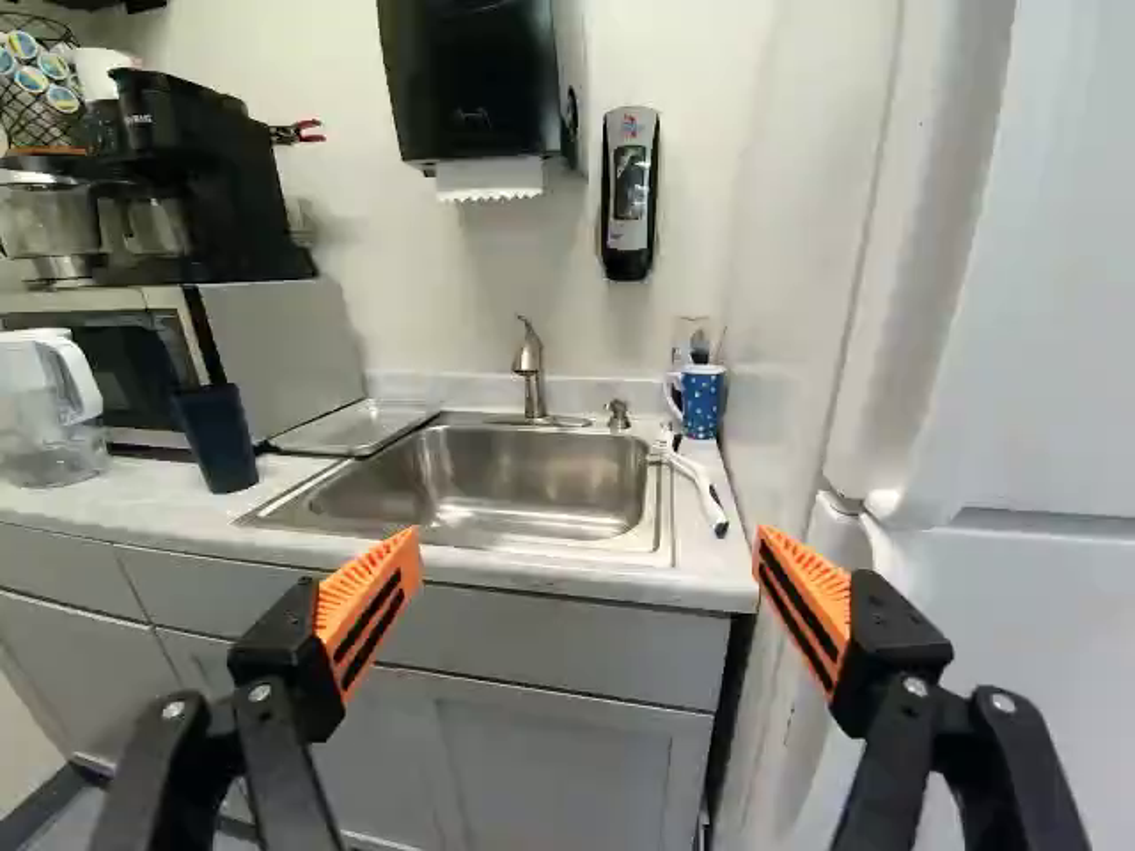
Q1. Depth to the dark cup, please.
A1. about 62.5 cm

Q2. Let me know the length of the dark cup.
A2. about 16.8 cm

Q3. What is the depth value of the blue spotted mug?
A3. about 81.9 cm

